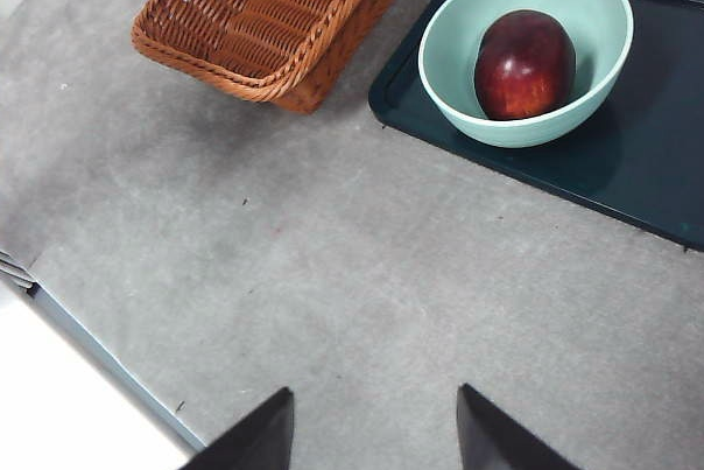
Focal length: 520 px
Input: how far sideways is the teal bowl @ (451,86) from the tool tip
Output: right by 2.0 inches
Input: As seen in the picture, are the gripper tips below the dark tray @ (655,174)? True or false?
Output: true
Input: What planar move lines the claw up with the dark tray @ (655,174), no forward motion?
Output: right by 6.4 inches; up by 0.7 inches
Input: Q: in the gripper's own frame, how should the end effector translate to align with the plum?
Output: right by 3.4 inches; up by 3.0 inches
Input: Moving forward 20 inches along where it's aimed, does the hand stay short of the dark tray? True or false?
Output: false
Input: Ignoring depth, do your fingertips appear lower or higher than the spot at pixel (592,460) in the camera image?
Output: higher
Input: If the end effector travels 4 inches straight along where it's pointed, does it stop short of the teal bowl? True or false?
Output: true
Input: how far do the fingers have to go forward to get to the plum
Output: ~8.5 inches
